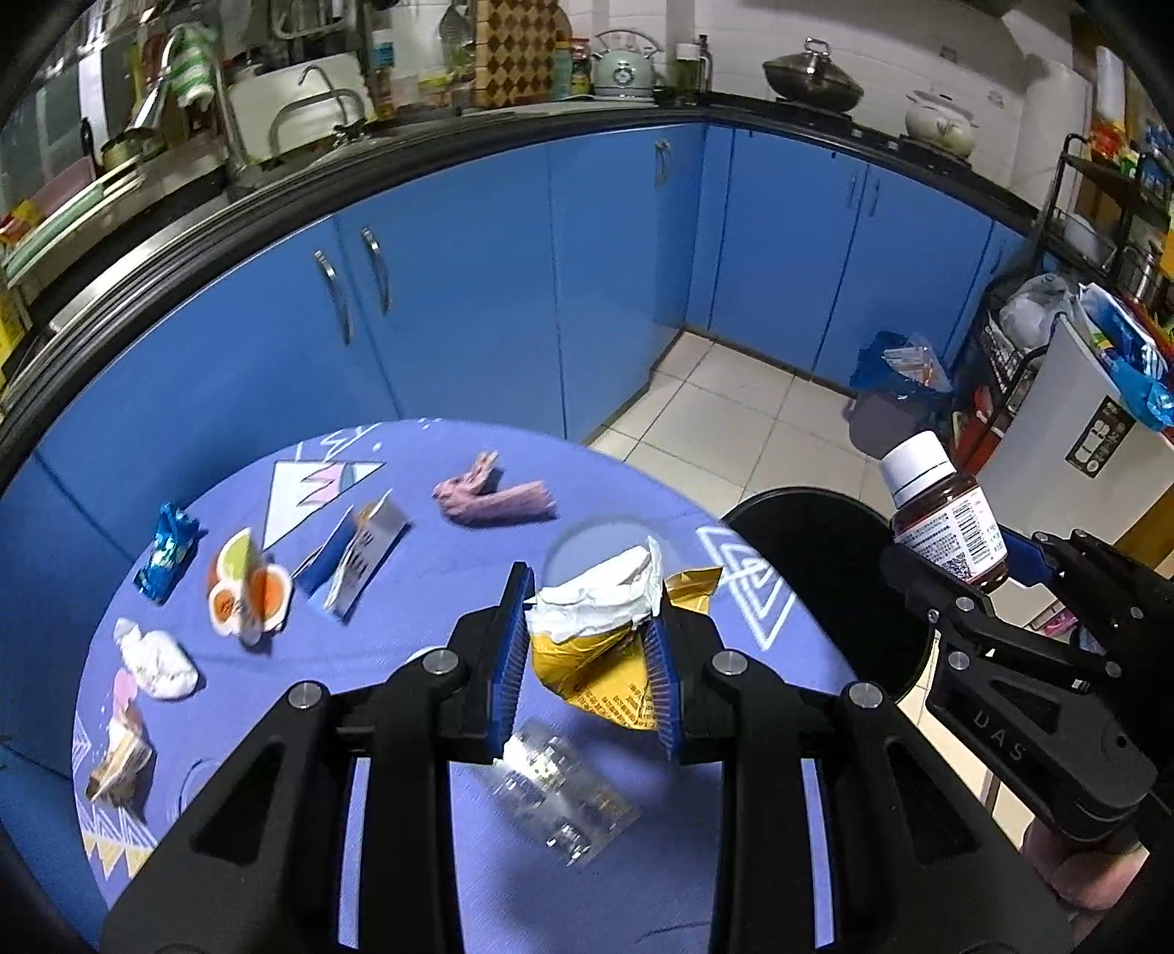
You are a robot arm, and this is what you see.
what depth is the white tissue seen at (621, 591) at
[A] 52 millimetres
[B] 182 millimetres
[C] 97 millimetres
[C]
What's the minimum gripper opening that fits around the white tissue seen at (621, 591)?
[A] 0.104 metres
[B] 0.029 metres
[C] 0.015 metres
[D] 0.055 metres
[C]
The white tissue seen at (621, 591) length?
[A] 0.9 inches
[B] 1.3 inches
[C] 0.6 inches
[B]
